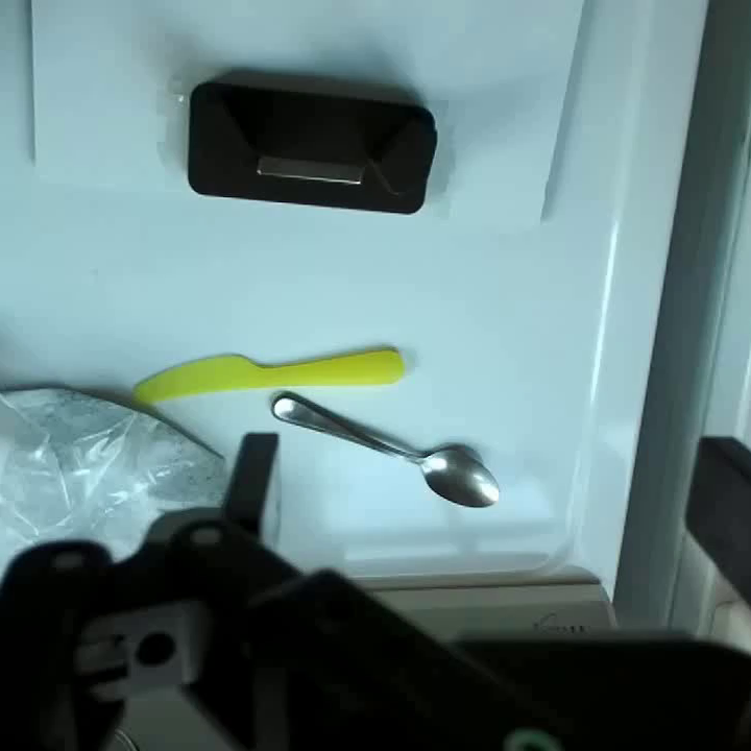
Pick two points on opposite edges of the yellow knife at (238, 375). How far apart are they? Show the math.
True span ≈ 16.9 cm
Endpoints: (139, 383), (403, 362)
Span in the image = √((403 − 139)² + (383 − 362)²) = 265 px
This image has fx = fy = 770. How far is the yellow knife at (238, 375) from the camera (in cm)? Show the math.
Depth = focal length × true span ÷ span in the image = 770 × 16.9 ÷ 265 = 49.1 cm
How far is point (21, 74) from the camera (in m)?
0.416
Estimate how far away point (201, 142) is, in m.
0.407
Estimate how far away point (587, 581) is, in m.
0.566
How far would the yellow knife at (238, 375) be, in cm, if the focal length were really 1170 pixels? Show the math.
Depth = focal length × true span ÷ span in the image = 1170 × 16.9 ÷ 265 = 74.6 cm
